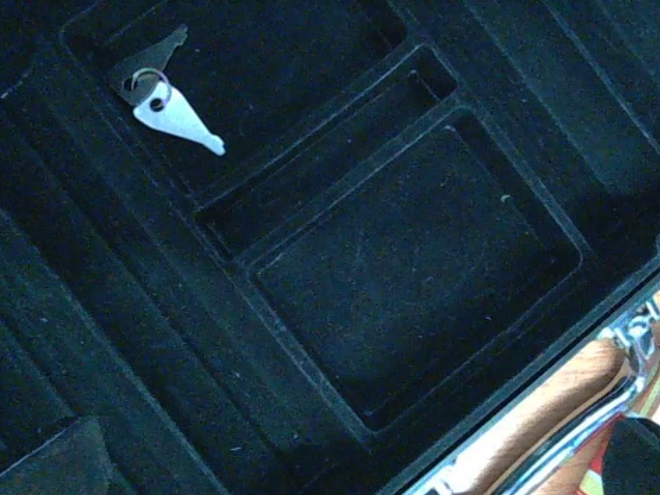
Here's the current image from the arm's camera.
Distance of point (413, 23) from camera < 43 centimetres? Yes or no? Yes.
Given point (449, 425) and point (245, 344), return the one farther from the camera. Point (245, 344).
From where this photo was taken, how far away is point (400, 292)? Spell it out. Nineteen centimetres.
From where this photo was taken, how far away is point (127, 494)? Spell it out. Eighteen centimetres.
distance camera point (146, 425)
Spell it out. Eighteen centimetres.
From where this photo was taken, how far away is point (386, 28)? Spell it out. Twenty centimetres.
